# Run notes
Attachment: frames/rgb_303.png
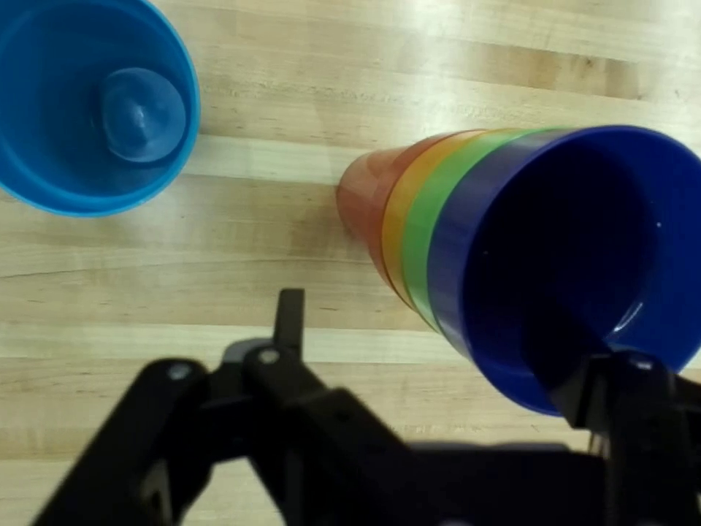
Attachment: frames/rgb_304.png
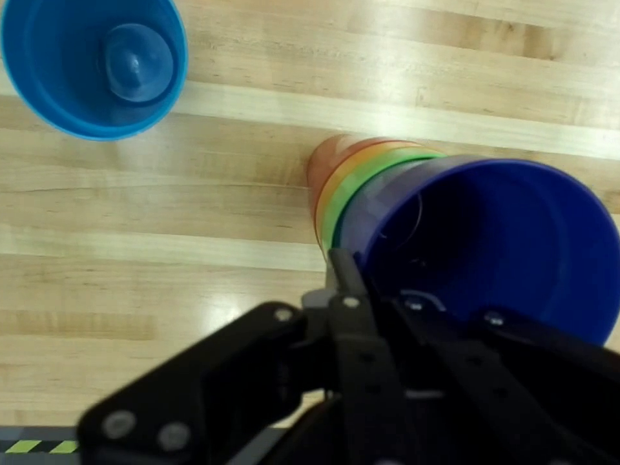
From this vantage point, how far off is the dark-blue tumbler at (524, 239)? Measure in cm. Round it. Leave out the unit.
19

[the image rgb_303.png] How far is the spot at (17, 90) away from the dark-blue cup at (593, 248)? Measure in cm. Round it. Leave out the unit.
25

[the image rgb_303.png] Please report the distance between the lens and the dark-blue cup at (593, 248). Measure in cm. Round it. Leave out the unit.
22

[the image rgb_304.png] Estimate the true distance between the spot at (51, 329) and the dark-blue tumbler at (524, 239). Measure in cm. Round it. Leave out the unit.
39

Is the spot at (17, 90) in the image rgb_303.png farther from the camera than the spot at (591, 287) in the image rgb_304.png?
yes

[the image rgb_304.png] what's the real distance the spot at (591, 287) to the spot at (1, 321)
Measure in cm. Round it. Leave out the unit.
44

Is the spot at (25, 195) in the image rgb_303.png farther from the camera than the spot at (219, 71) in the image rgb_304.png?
no

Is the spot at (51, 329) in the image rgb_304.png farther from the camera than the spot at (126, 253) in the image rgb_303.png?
yes

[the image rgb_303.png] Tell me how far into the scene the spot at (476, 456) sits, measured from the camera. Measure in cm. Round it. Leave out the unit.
9

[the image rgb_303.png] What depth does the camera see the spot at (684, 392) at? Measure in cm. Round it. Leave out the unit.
12

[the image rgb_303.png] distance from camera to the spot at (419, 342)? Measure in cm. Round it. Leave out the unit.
41

